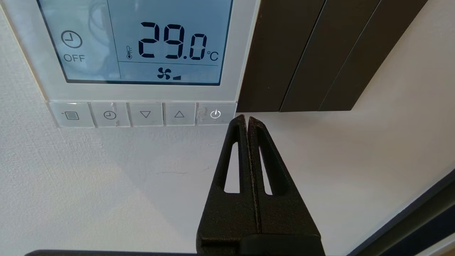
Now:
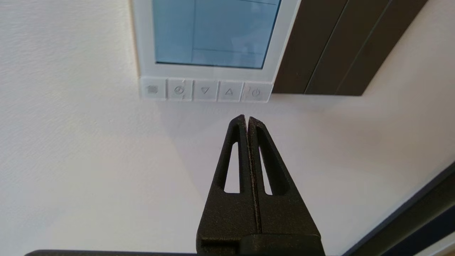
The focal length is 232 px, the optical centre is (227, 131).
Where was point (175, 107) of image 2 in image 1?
[117, 131]
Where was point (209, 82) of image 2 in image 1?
[149, 104]
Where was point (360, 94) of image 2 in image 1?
[349, 108]
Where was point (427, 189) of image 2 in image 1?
[420, 201]
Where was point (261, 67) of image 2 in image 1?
[217, 83]
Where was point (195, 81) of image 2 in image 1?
[129, 103]
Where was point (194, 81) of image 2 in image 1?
[128, 103]
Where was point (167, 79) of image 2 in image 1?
[89, 103]
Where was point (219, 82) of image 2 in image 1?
[164, 104]
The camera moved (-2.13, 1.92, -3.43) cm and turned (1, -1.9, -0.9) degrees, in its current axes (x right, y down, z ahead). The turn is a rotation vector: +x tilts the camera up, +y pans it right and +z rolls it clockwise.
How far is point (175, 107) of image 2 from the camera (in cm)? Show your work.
In image 1: (117, 131)
Lens distortion: small
With the camera's turn undone = (117, 131) rotated by (-1, 1.9, 0.9) degrees = (126, 133)
Parallax in x = 126 - 175 = -49 px
Pixels from centre = 126 - 227 = -101 px
Depth = (focal length · move right - pixels from centre · move ahead) / parallax = (232 · (-2.13) - (-101) · (-3.43)) / (-49) = (-494.16 - 346.43) / (-49) = -840.59 / (-49) = 17.2 cm
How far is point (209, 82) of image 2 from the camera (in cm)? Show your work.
In image 1: (149, 104)
Lens distortion: small
With the camera's turn undone = (149, 104) rotated by (-1, 1.9, 0.9) degrees = (158, 107)
Parallax in x = 158 - 209 = -51 px
Pixels from centre = 158 - 227 = -69 px
Depth = (focal length · move right - pixels from centre · move ahead) / parallax = (232 · (-2.13) - (-69) · (-3.43)) / (-51) = (-494.16 - 236.67) / (-51) = -730.83 / (-51) = 14.3 cm
